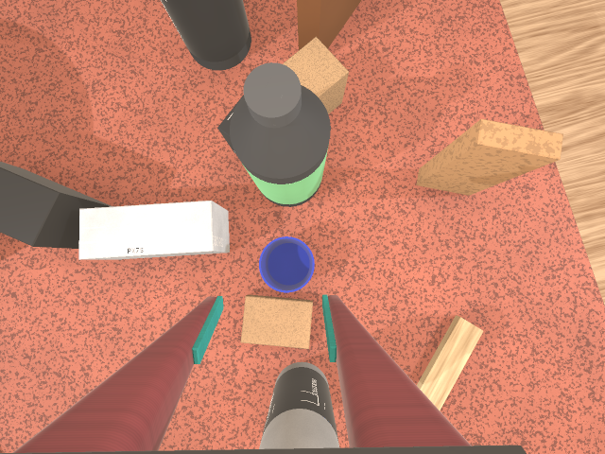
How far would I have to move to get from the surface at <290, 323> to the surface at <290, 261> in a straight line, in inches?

2.3

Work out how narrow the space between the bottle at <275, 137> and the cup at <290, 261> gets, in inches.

1.3

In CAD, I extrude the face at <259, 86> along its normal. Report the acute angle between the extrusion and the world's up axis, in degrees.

0

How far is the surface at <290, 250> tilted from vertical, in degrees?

90

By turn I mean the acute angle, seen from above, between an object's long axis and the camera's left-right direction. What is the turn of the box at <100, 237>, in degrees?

4

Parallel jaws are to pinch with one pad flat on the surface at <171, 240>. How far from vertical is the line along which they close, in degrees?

0

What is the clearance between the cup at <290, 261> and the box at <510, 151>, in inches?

5.0

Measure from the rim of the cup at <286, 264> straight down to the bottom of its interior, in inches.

1.3

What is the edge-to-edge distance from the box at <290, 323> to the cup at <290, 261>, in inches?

0.4

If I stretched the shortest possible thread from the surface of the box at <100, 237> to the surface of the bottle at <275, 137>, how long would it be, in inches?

1.5

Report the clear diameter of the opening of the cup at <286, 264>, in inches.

1.8

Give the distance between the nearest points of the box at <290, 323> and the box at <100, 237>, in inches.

1.8

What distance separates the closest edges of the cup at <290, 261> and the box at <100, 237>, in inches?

1.4

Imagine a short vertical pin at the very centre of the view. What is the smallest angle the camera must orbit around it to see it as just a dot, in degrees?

6

